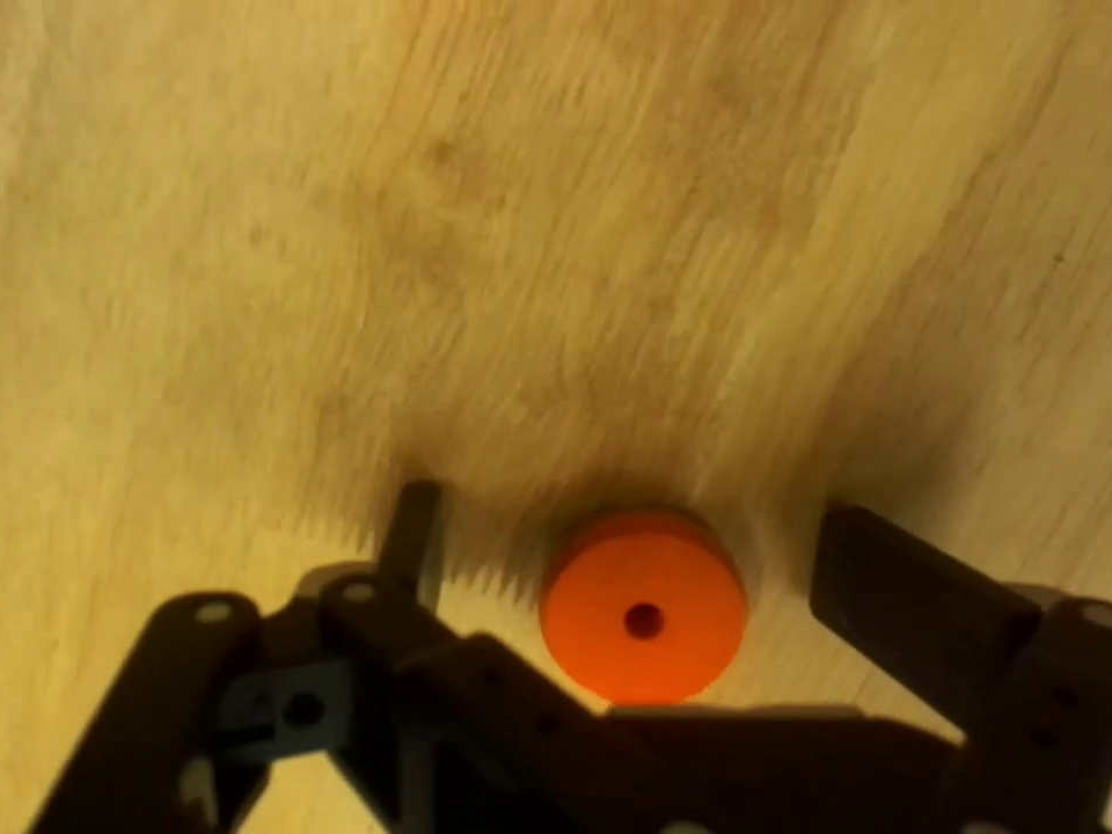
**Question:** Give your best guess for how wide the bright orange disc is. Give it in centimeters. Just the number.
**Answer:** 3.4

